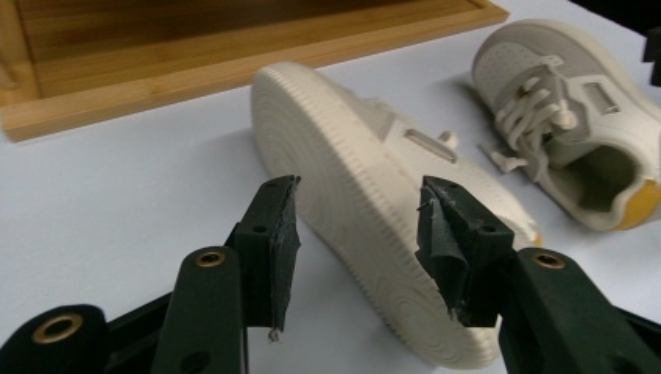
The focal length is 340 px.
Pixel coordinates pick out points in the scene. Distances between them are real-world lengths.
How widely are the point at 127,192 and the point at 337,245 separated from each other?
4.62 inches

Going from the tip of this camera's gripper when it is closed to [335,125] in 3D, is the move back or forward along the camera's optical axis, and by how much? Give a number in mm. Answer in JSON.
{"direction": "forward", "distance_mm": 24}

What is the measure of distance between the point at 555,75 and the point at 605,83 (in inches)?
1.05

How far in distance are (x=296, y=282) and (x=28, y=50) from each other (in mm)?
241

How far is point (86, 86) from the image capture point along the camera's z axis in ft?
0.715

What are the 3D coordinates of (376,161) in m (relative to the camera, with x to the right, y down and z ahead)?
(0.017, -0.010, 0.127)

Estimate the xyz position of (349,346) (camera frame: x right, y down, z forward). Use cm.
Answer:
(0.9, 7.2, 15.3)

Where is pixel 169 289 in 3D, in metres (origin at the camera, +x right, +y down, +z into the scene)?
(-0.075, 0.047, 0.155)

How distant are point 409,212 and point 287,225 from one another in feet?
0.140

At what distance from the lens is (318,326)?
156 mm

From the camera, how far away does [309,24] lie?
311 millimetres

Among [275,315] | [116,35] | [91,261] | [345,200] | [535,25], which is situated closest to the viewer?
[275,315]

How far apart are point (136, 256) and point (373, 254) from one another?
0.372 feet

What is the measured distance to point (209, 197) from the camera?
189 mm

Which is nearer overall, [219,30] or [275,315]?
[275,315]

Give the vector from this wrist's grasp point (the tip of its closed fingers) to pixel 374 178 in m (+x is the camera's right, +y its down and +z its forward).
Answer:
(0.006, -0.011, 0.004)

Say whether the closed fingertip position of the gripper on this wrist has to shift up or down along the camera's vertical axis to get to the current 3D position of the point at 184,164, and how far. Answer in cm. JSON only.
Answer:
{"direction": "up", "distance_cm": 2.1}

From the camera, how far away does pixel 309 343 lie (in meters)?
0.151

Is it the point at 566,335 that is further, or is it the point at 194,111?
the point at 194,111

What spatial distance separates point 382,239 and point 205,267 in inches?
2.77

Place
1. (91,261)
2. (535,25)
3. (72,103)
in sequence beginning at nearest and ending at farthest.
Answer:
(91,261), (72,103), (535,25)

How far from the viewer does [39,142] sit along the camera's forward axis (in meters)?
0.193

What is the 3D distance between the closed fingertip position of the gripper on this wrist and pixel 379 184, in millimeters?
11

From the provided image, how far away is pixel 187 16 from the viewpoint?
0.940ft

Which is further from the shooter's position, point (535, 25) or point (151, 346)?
point (535, 25)

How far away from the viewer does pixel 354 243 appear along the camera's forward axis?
15.2 cm

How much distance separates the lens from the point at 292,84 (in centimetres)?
14.6
